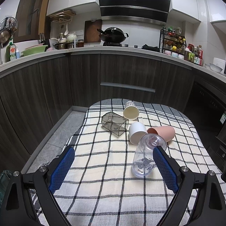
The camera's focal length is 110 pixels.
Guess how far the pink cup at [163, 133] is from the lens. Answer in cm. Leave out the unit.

34

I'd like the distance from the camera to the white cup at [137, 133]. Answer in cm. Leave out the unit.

35

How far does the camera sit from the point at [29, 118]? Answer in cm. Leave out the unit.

65

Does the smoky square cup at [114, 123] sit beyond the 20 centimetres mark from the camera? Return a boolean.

true

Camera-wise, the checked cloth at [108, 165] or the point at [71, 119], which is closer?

checked cloth at [108, 165]

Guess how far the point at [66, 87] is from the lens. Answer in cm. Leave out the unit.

113

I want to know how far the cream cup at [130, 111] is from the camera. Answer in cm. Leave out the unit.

49

